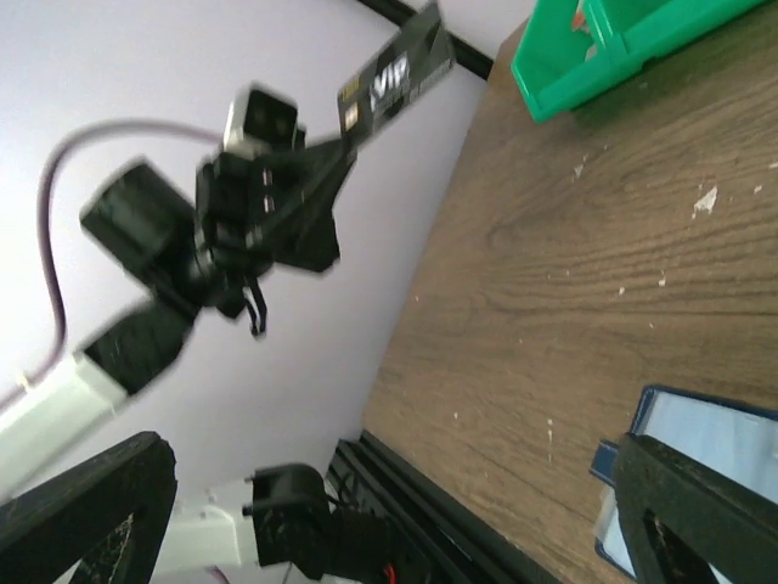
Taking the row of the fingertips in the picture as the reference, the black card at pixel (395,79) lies above it.
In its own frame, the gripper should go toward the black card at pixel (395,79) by 0 millimetres to the right and 67 millimetres up.
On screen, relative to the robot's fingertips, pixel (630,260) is higher.
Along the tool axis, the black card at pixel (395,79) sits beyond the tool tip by 207 millimetres.
